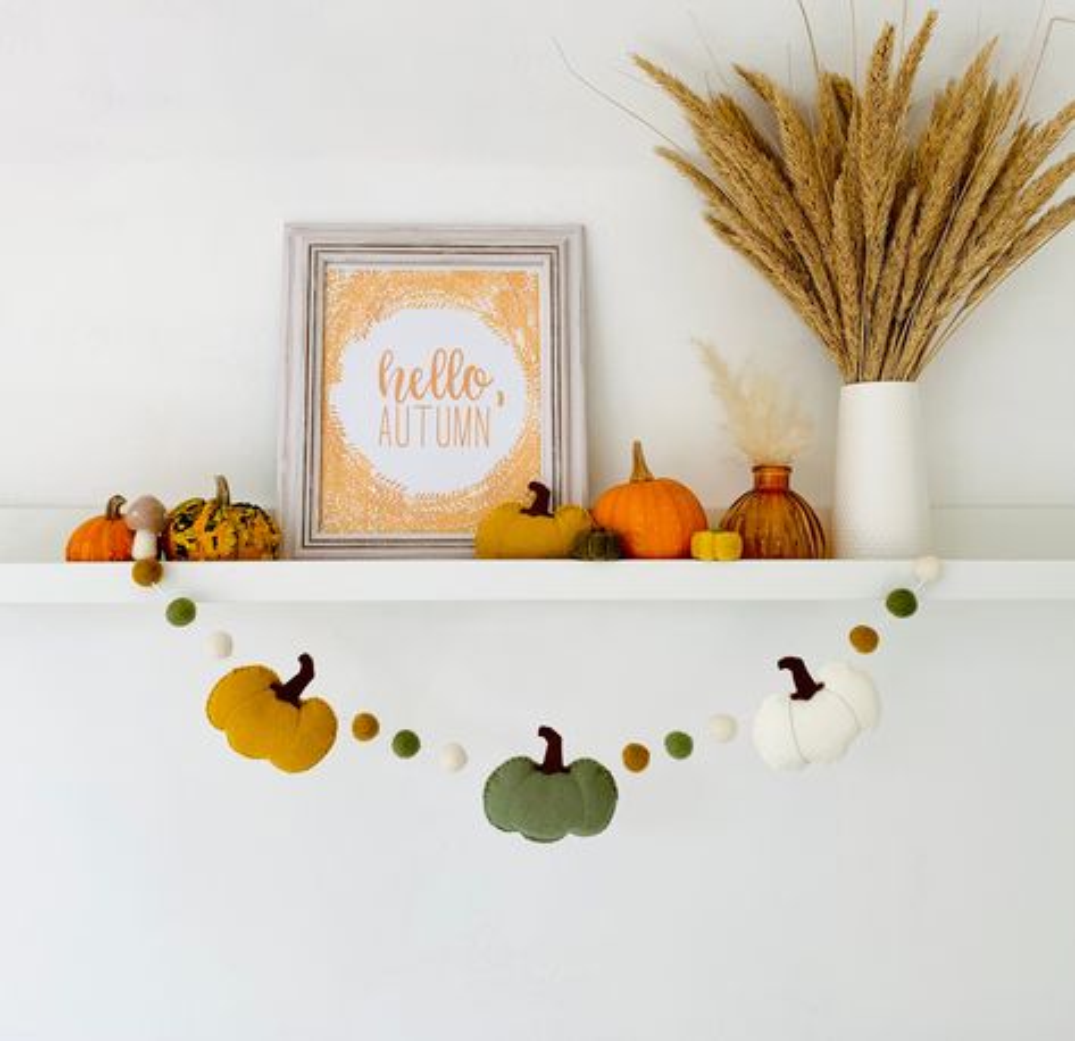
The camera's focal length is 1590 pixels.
- Estimate the mustard felt pumpkin at column 273, row 717's real width, not how big it looks in the image. [m] A rough figure will do.
= 0.1
- how wide would u say the white felt pumpkin at column 814, row 717 is
[m] A rough figure will do.
= 0.1
- Quick check: width of the sage green felt pumpkin at column 551, row 794? [m] A rough figure will do.
= 0.1
- Find the true width of the orange pumpkin on shelf at column 651, row 512. [m] A rough figure will do.
= 0.1
- For the white vase at column 880, row 473, is its width over 0.06 m?
= yes
